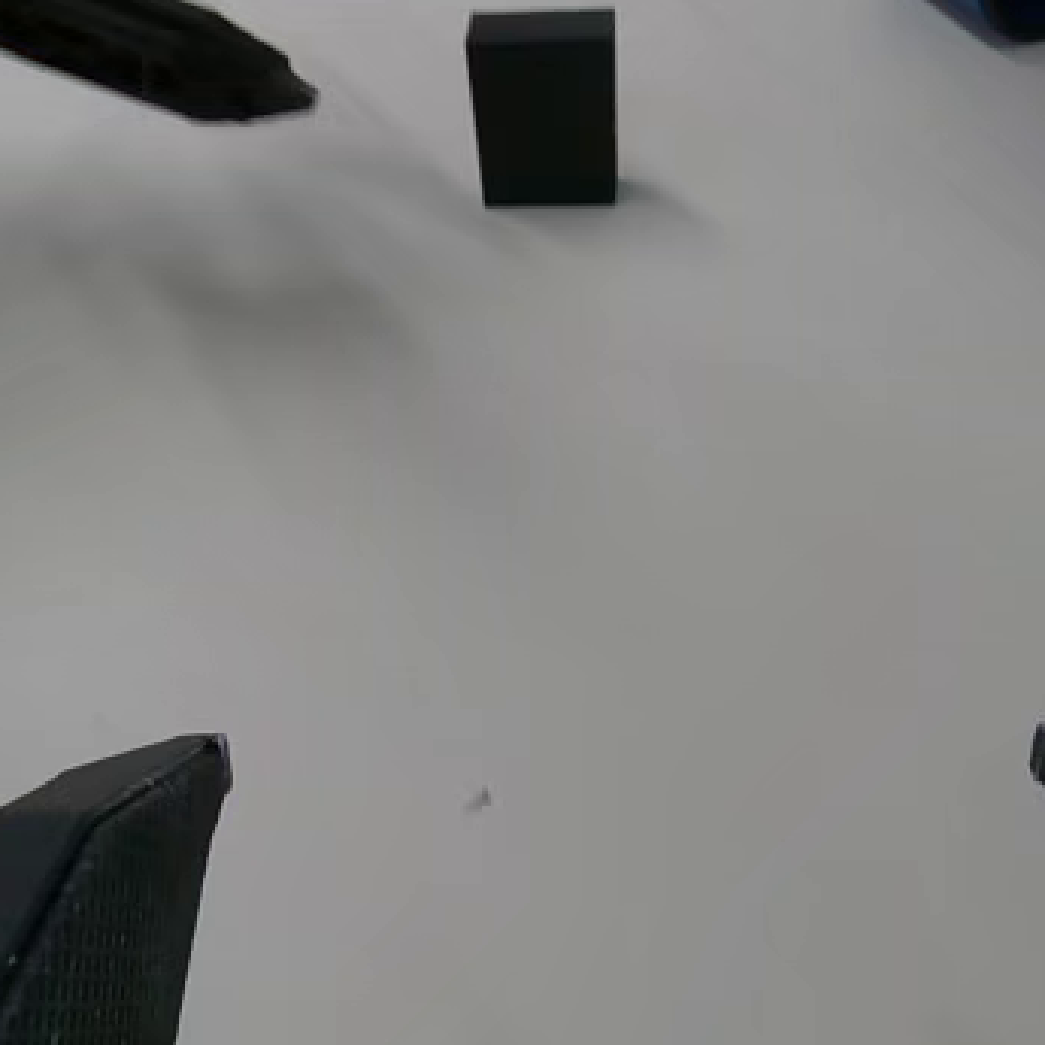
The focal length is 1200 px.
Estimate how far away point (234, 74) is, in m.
0.324
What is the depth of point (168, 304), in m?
0.362
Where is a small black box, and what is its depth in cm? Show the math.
Position in the image: (540, 68)
Endpoints: (540, 14), (545, 205)
Apparent span = sqrt((545 - 540)**2 + (205 - 14)**2) = 191 px
Actual span ~ 5.6 cm
Distance from the camera = focal length * actual span / apparent span = 1200 * 5.6 / 191 = 35.2 cm
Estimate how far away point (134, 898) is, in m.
0.080
